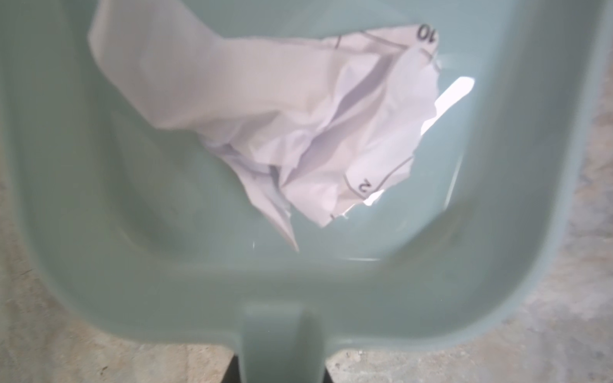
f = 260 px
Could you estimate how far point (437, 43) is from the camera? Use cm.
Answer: ~8.6 centimeters
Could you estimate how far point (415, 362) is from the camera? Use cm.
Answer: ~12.8 centimeters
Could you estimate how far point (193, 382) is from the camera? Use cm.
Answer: ~13.7 centimeters
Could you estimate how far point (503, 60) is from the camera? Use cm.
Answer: ~8.9 centimeters
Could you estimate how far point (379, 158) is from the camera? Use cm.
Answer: ~9.1 centimeters
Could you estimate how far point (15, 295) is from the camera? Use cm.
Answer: ~12.9 centimeters
